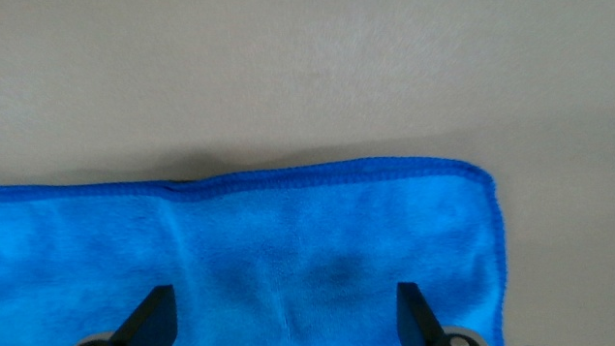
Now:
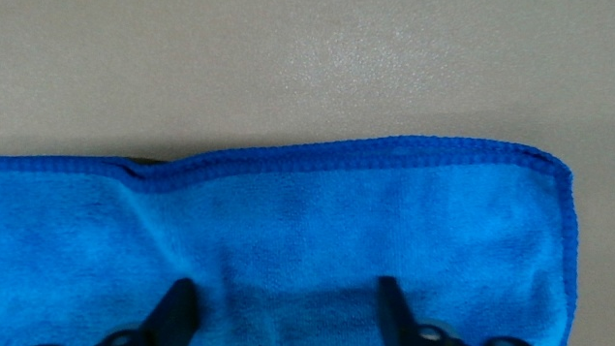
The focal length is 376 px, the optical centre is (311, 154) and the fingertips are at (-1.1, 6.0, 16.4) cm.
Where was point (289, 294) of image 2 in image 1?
[290, 279]
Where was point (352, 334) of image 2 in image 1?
[338, 308]
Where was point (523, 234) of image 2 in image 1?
[464, 227]
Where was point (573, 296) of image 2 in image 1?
[504, 272]
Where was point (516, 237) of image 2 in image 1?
[459, 230]
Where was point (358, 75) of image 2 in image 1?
[334, 112]
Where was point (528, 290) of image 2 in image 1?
[470, 269]
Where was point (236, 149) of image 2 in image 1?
[246, 171]
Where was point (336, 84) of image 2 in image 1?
[318, 120]
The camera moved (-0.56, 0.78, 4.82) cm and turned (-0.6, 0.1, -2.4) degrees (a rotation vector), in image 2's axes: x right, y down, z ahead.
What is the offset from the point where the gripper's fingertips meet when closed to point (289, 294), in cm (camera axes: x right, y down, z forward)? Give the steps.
Match in image 1: (290, 279)
Lens distortion: small
With the camera's turn undone = (290, 279) rotated by (0.6, -0.1, 2.4) degrees = (284, 274)
Disparity in y = 274 - 294 = -20 px
Pixels from centre = 274 - 154 = 120 px
Depth = (focal length * move down - pixels from centre * move ahead) / disparity = (376 * 0.78 - 120 * 4.82) / (-20) = (293.28 - 578.4) / (-20) = -285.12 / (-20) = 14.3 cm
Right of the camera = (x - centre x) * depth / focal length = (289 - 311) * 14.3 / 376 = -0.8 cm
Down from the camera = (y - centre y) * depth / focal length = (294 - 154) * 14.3 / 376 = 5.3 cm
From the fingertips = (right, down, depth) - fingertips = (-0.8, 5.3, 14.3) - (-1.1, 6.0, 16.4) = (0.3, -0.7, -2.1) cm
Is that point where the fingertips would close? yes
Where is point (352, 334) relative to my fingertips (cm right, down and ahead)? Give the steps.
Match in image 1: (338, 308)
Lens distortion: small
With the camera's turn undone = (338, 308) rotated by (0.6, -0.1, 2.4) degrees = (331, 304)
Disparity in y = 304 - 334 = -30 px
Pixels from centre = 304 - 154 = 150 px
Depth = (focal length * move down - pixels from centre * move ahead) / disparity = (376 * 0.78 - 150 * 4.82) / (-30) = (293.28 - 723) / (-30) = -429.72 / (-30) = 14.3 cm
Right of the camera = (x - centre x) * depth / focal length = (352 - 311) * 14.3 / 376 = 1.6 cm
Down from the camera = (y - centre y) * depth / focal length = (334 - 154) * 14.3 / 376 = 6.8 cm
From the fingertips = (right, down, depth) - fingertips = (1.6, 6.8, 14.3) - (-1.1, 6.0, 16.4) = (2.7, 0.8, -2.1) cm
Is that point where the fingertips would close? maybe
